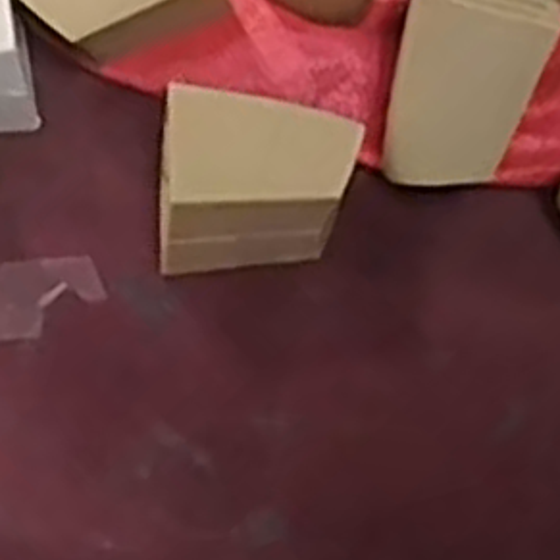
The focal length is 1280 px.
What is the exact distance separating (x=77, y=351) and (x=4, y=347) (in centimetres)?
2.8

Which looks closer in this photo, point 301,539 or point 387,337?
point 301,539

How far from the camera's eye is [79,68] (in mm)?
532

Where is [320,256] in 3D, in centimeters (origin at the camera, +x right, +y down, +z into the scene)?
(1.6, -0.9, 50.6)

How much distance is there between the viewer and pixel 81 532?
0.453 metres

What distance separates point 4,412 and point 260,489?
3.86 inches

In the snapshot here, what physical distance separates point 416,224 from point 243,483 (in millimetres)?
130

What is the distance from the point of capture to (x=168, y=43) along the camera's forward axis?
52.4 centimetres

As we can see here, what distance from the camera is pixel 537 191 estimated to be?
51.6 cm

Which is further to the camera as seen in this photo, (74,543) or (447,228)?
(447,228)

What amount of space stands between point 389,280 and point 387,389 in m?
0.045

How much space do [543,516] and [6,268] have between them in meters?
0.222

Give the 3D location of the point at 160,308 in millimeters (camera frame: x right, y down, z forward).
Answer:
(-46, 11, 495)

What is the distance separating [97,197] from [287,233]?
0.088 metres

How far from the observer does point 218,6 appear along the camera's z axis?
51.4 cm

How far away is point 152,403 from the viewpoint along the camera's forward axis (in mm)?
476

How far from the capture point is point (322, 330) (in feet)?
1.640

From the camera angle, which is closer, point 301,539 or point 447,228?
point 301,539

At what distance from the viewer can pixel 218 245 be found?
0.484 m

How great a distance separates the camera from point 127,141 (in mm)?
529

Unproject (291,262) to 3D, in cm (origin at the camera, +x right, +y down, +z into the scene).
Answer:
(0.4, -0.7, 50.7)
